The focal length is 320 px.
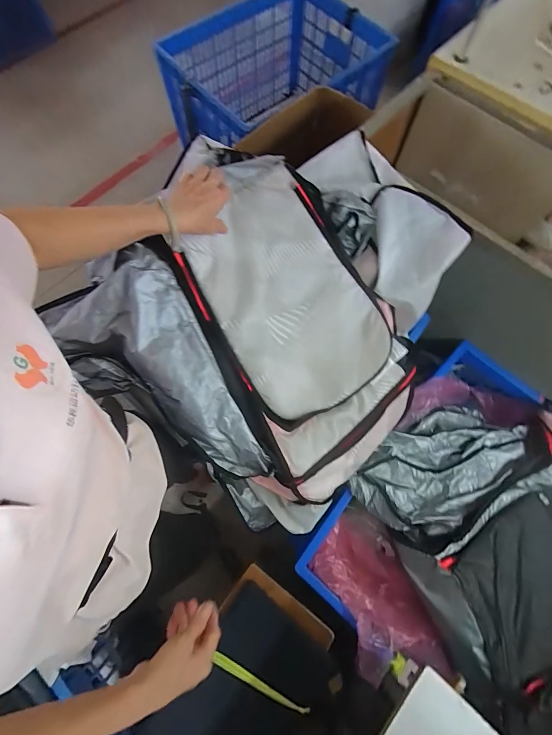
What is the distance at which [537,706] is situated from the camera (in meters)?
0.70

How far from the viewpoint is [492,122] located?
0.90 metres

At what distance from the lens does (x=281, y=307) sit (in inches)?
24.92

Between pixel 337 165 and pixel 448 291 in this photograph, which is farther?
pixel 448 291

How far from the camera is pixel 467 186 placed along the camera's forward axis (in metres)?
1.10

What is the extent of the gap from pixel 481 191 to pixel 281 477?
3.879 ft

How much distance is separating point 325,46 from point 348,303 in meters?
1.61

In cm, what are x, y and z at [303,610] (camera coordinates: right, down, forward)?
(6.6, 57.2, 76.2)

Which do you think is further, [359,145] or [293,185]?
[359,145]

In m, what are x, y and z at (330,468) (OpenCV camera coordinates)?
(0.115, 0.211, 0.679)

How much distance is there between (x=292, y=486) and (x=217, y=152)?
803 millimetres

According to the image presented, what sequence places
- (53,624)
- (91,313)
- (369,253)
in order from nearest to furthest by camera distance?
1. (53,624)
2. (91,313)
3. (369,253)

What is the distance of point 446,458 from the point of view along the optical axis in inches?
34.56

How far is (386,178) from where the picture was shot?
0.72 m

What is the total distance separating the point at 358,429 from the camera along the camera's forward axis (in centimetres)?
67.5

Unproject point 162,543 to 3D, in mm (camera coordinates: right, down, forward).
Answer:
(-400, 621, 1147)

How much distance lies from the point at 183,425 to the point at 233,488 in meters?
0.23

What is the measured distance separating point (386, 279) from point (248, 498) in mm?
558

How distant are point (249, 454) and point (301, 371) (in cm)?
19.2

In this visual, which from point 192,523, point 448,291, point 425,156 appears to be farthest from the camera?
point 192,523

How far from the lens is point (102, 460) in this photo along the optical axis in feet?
0.97

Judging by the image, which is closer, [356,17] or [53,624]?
[53,624]

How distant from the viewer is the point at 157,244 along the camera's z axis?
508mm
